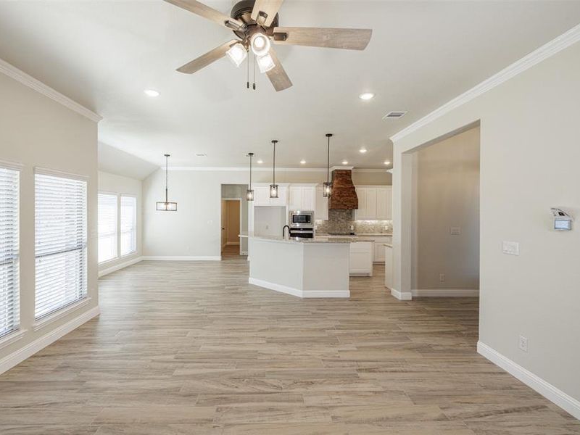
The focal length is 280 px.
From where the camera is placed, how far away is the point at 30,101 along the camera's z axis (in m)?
2.82

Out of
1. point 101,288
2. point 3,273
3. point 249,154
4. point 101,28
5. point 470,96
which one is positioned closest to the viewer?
point 101,28

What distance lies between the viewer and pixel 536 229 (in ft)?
8.19

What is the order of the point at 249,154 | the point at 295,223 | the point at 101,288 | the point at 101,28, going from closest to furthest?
the point at 101,28 < the point at 101,288 < the point at 249,154 < the point at 295,223

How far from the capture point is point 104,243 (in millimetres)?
6658

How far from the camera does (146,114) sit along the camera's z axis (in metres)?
3.87

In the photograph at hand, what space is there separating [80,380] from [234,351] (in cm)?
142

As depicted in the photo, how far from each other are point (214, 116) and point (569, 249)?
4106mm

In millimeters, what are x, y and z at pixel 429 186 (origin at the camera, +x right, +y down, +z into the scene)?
(2527, -561, 5142)

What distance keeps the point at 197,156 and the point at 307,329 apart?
5.14 m

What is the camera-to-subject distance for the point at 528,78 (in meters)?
2.57

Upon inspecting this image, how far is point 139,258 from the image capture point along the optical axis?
8.28 m

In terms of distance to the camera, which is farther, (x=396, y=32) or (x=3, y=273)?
(x=3, y=273)

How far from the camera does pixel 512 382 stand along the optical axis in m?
2.61

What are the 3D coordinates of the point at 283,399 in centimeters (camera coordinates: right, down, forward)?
(-6, 150, 228)

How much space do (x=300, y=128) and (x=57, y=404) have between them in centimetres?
437

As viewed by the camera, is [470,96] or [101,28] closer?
[101,28]

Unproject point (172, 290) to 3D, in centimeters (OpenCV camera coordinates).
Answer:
(-231, 143, 533)

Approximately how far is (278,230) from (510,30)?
7610 mm

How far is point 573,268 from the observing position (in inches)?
87.4

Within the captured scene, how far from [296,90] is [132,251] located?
718 cm

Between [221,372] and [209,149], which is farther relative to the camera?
[209,149]

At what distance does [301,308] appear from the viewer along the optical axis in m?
4.46
